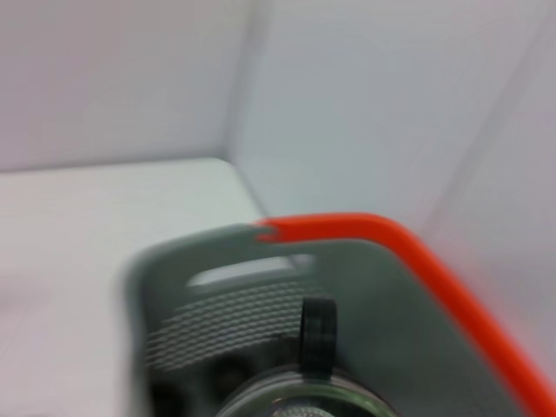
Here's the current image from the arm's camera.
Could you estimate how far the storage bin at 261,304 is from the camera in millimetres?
The storage bin at 261,304 appears at a camera distance of 500 mm.
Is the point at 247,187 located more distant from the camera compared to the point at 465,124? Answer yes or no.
yes
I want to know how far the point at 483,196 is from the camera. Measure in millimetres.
The camera depth at the point at 483,196 is 413 mm.
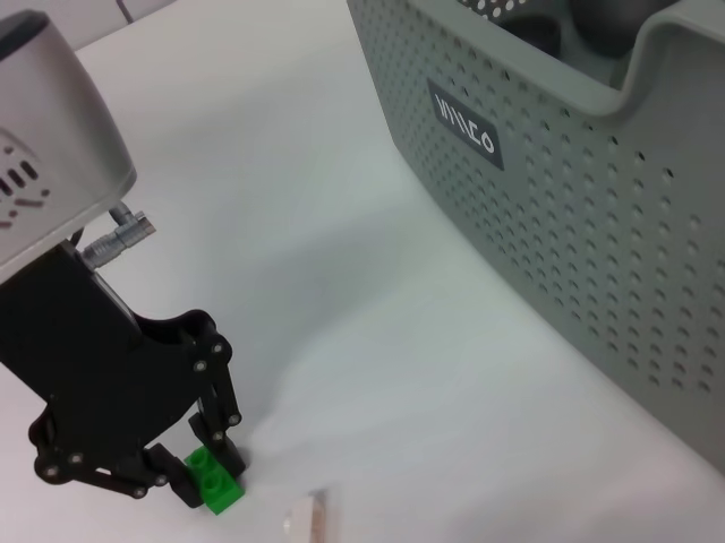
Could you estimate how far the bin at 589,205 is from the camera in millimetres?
The bin at 589,205 appears at a camera distance of 226 mm.
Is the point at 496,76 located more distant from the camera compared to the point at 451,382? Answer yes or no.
no
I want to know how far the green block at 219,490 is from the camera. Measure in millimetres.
The camera depth at the green block at 219,490 is 313 mm.
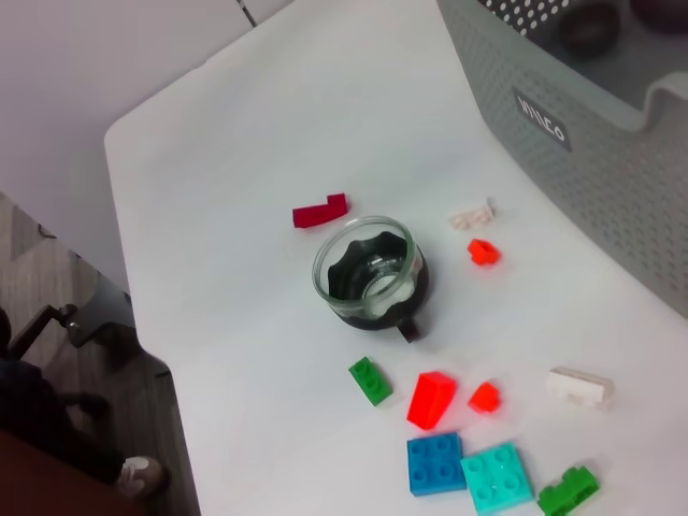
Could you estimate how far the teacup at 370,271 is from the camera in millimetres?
The teacup at 370,271 appears at a camera distance of 484 mm.
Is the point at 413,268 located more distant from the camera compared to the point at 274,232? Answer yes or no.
no
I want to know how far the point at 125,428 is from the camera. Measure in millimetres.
The camera depth at the point at 125,428 is 1626 mm.
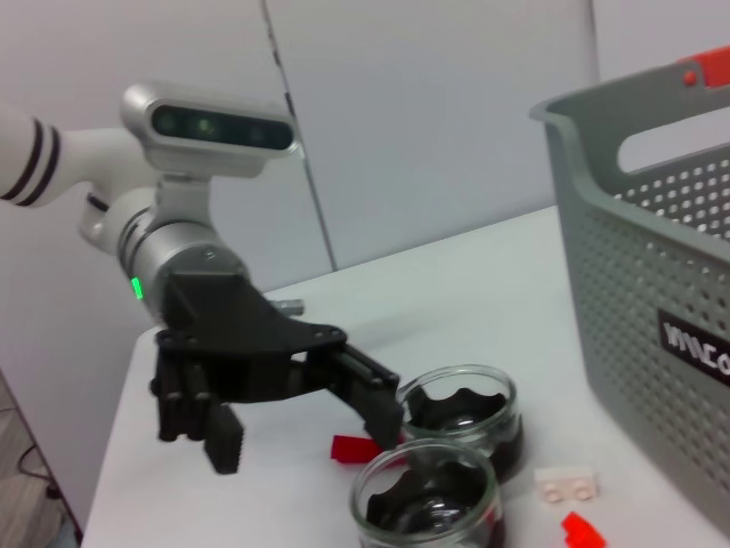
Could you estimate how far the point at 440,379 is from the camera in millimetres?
The point at 440,379 appears at a camera distance of 463 mm.
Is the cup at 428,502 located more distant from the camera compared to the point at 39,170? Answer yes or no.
no
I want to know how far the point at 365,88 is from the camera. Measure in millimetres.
The camera depth at the point at 365,88 is 760 mm.
